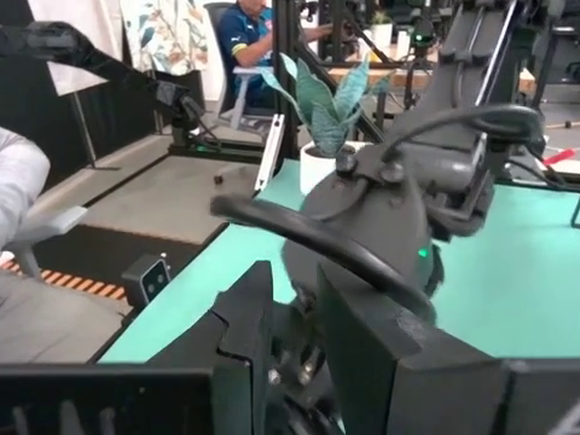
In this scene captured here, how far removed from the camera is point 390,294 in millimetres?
91

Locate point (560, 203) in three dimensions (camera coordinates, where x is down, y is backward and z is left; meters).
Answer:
(-0.021, -0.620, -0.408)

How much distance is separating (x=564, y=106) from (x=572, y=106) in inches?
2.26

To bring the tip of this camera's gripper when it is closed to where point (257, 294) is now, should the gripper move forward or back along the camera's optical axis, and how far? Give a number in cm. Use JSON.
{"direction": "back", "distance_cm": 2.7}

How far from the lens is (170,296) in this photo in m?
0.456

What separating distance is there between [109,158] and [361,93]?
10.062ft

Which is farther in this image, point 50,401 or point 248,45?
point 248,45

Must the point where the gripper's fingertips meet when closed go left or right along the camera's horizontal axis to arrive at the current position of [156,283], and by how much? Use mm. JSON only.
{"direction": "left", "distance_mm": 154}

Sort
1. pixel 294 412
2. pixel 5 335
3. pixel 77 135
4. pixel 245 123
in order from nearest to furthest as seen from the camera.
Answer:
pixel 294 412 < pixel 5 335 < pixel 245 123 < pixel 77 135

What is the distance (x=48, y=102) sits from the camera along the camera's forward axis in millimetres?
2631

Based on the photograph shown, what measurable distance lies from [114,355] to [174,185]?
2.496 m

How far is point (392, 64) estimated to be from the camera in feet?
5.641

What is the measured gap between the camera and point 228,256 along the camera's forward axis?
0.524 metres

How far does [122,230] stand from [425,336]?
7.904 feet

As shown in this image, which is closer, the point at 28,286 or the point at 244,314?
the point at 244,314

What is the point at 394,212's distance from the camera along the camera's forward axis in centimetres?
17.9

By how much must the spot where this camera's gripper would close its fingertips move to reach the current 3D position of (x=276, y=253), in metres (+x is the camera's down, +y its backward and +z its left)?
(0.030, -0.422, 0.023)

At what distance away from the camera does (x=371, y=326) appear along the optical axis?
7.1 centimetres

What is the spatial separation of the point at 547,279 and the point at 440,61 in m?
0.319

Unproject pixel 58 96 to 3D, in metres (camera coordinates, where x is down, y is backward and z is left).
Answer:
(-0.867, -2.693, 1.652)

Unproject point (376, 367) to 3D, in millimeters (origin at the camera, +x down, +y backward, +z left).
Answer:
(26, -70, -15)

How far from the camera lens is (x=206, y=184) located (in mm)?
2762

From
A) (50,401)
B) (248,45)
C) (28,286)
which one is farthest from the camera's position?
(248,45)

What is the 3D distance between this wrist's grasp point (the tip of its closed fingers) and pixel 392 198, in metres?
0.088

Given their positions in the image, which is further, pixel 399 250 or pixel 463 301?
pixel 463 301

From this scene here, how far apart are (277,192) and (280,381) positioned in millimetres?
491

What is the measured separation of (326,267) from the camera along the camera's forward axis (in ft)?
0.335
